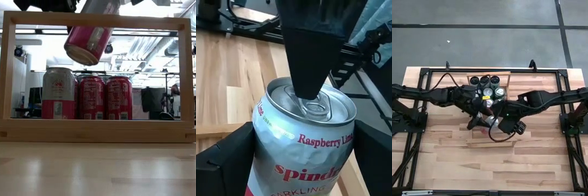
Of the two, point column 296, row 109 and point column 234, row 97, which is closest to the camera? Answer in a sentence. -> Point column 296, row 109 is in front.
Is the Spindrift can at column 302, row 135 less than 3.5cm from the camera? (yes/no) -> no
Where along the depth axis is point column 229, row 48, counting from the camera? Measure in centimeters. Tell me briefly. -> Maybe 47.6cm.
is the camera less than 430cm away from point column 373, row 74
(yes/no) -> yes
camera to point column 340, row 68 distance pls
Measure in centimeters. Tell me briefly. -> Looks like 77.4cm.
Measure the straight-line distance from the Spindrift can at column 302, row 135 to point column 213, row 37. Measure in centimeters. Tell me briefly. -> Estimated: 48.4cm.
